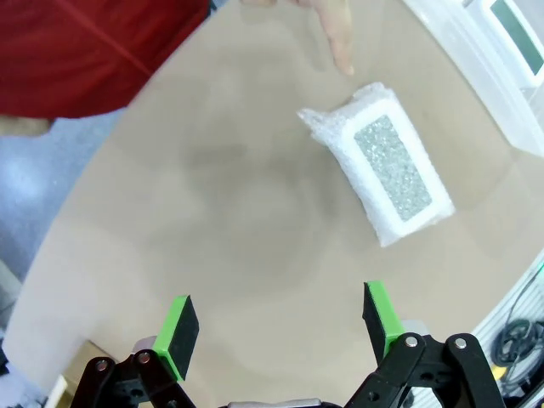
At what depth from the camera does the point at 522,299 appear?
0.567m

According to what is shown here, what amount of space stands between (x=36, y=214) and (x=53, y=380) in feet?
3.923

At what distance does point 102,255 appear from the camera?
35.7 centimetres

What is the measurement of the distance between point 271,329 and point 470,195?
0.322 meters

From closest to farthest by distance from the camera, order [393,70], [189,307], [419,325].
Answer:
[419,325] < [189,307] < [393,70]

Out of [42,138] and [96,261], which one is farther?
[42,138]

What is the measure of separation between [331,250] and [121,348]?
1.122ft

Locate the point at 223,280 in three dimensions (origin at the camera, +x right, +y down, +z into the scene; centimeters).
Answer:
(-6.3, 8.9, 37.1)

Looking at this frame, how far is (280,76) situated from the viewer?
31.5cm

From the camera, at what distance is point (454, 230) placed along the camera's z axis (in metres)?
0.367

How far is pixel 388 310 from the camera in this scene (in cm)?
11.4

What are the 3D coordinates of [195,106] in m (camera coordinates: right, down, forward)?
(-0.087, -0.112, 0.319)

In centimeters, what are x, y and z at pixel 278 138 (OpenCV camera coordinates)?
(0.4, -7.6, 33.2)

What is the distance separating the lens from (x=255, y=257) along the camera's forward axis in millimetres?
364

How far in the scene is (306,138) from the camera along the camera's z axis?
0.333 metres

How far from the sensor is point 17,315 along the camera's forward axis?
38.2cm

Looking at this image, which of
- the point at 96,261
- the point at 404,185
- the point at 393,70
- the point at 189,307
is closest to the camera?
the point at 189,307

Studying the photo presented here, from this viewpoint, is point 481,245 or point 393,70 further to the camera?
point 481,245

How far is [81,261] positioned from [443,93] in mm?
517

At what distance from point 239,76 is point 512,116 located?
0.324m

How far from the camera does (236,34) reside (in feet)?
0.990

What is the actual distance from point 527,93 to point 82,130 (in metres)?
1.521

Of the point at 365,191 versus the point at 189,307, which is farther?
the point at 365,191
